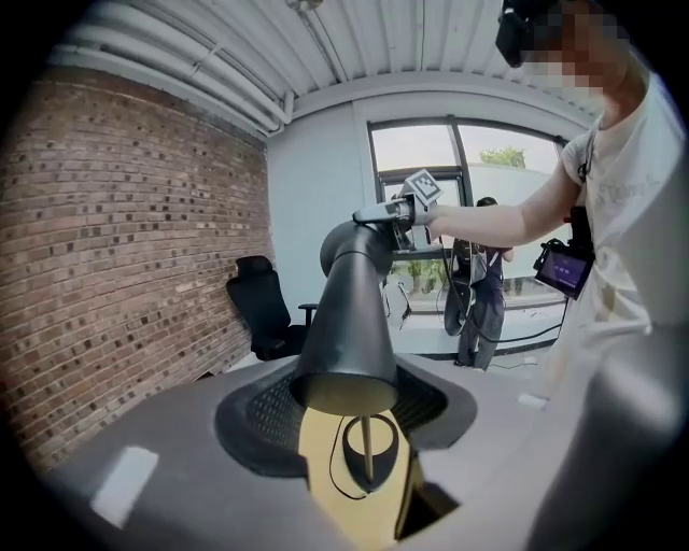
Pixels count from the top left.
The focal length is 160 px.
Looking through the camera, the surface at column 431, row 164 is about 1.38 metres away.
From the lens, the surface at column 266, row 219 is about 1.61 metres away.
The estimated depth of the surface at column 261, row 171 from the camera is 1.48 metres.
